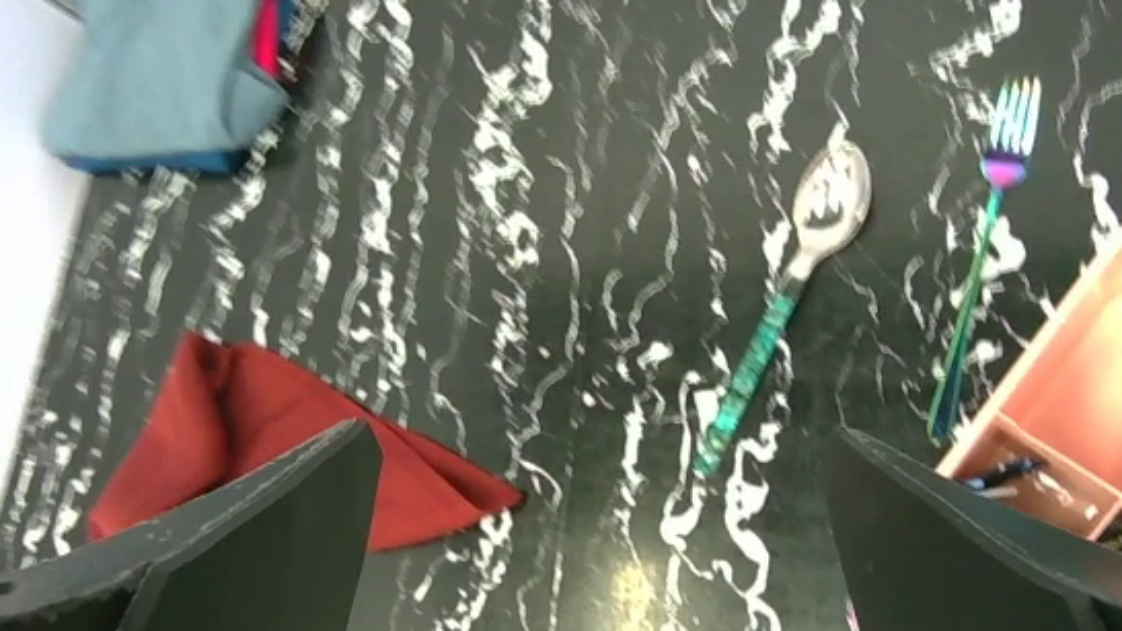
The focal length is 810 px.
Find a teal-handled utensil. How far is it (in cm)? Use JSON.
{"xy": [1005, 165], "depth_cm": 45.7}
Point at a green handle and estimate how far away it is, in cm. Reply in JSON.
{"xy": [781, 309], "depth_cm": 48.2}
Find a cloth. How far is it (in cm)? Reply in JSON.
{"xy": [165, 79], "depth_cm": 73.4}
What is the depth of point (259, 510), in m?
0.102
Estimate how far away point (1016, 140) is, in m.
0.459
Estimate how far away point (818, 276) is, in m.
0.486
